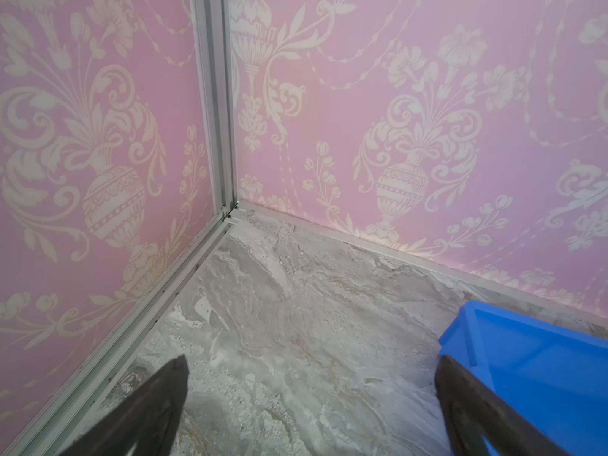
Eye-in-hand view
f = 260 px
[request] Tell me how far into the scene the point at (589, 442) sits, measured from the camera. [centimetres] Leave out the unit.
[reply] 29.0
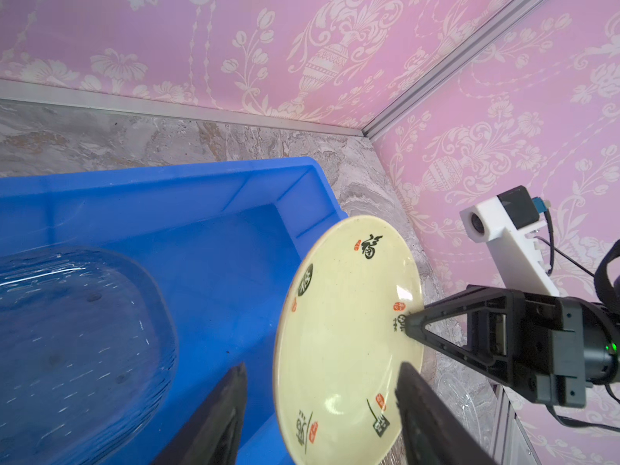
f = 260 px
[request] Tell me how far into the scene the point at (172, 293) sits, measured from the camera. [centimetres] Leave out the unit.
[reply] 26.2
